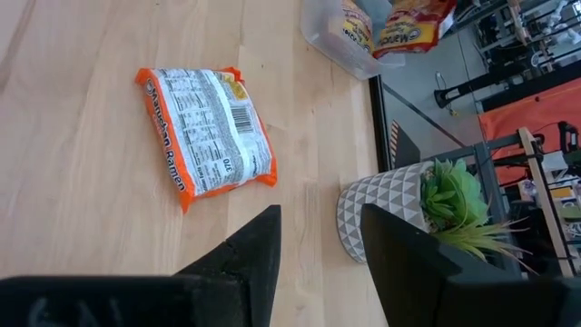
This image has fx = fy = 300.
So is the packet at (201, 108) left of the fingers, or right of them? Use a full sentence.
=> To bring the tool in line with the packet at (201, 108), nudge it left.
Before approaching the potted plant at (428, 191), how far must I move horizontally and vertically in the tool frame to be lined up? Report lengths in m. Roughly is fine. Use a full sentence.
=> To center the potted plant at (428, 191) on the tool axis, the gripper moves 0.15 metres to the right and 0.09 metres down.
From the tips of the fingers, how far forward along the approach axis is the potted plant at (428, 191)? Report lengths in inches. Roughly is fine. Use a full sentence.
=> For the fingertips to be even with the potted plant at (428, 191), the arm must advance 8 inches.
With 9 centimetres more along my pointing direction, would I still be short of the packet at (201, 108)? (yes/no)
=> yes
